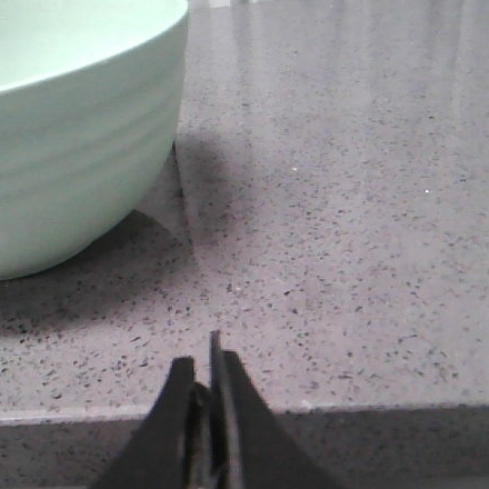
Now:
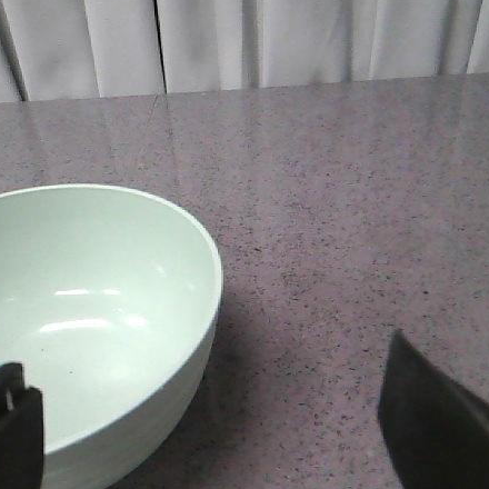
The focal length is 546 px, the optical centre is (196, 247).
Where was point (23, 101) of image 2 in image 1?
hidden
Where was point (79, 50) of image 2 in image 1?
out of view
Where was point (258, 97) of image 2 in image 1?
[248, 9]
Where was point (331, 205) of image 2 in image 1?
[326, 69]
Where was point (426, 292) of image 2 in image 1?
[432, 117]
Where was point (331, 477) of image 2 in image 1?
[327, 256]
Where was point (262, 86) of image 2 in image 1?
[253, 2]
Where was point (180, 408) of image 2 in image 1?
[140, 143]
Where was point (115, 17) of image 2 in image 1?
out of view
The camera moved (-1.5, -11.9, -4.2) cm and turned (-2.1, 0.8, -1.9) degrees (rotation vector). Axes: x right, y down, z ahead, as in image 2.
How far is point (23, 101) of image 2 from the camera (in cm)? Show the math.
Match in image 1: hidden, so can't triangulate
Depth by eye ~ 74.8 cm
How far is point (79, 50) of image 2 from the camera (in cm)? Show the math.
Match in image 1: out of view, so can't triangulate
Depth by eye ~ 71.0 cm
